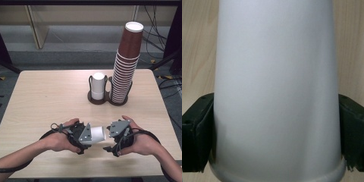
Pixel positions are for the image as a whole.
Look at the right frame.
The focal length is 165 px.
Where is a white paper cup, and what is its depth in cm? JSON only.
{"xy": [276, 82], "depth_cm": 5.9}
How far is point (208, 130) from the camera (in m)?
0.070
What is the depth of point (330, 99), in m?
0.064
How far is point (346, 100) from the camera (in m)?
0.075
